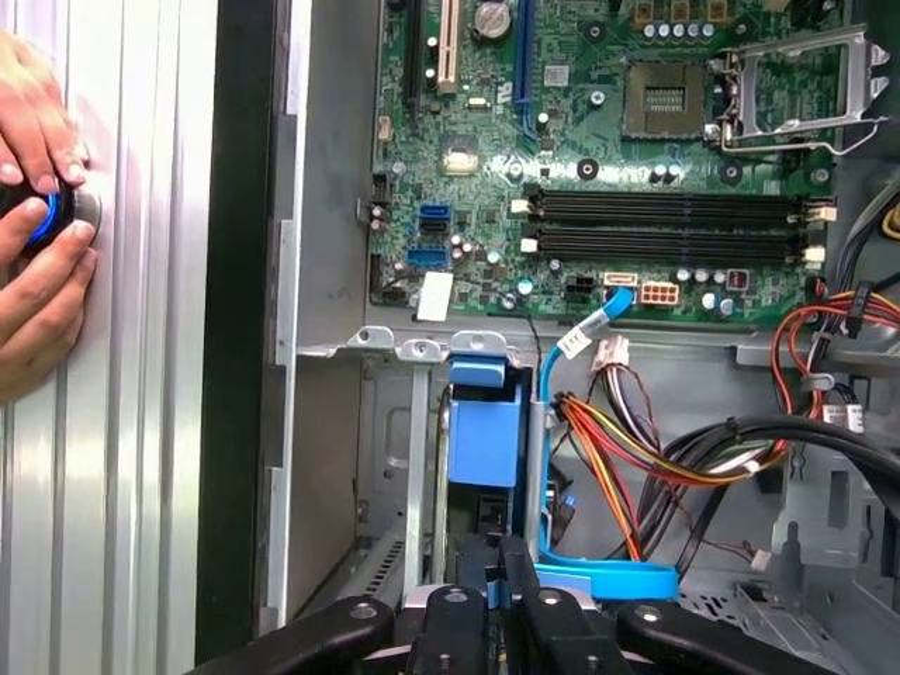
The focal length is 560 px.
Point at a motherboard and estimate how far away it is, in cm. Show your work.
Pixel: (577, 151)
Opposite edges: (374, 147), (832, 165)
Apparent span = √((832 - 374)² + (165 - 147)²) = 458 px
Actual span ≈ 24.4 cm
Distance = focal length × actual span / apparent span = 560 × 24.4 / 458 = 29.8 cm
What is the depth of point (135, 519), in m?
0.365
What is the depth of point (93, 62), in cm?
35.9
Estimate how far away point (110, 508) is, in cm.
36.7
